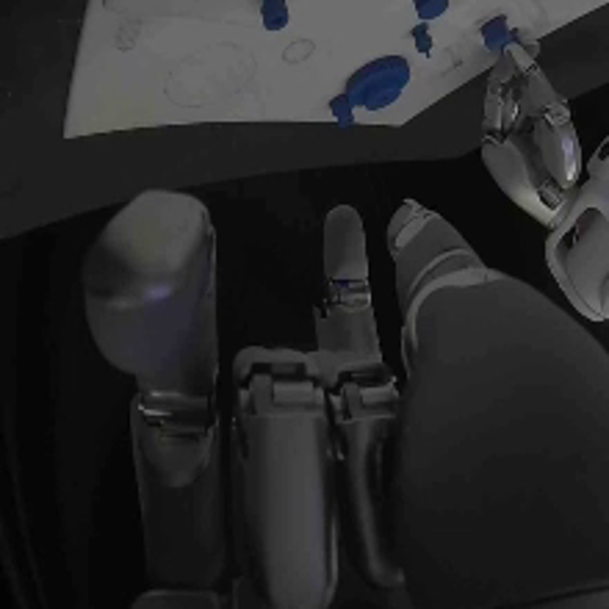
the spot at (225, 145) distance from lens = 13.7 inches.
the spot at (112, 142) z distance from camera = 10.1 inches.
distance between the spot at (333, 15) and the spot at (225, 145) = 6.7 inches.
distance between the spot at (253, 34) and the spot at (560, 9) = 10.8 inches.
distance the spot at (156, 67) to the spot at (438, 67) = 10.2 inches.
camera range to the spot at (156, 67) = 8.1 inches.
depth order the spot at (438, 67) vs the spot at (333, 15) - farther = The spot at (438, 67).
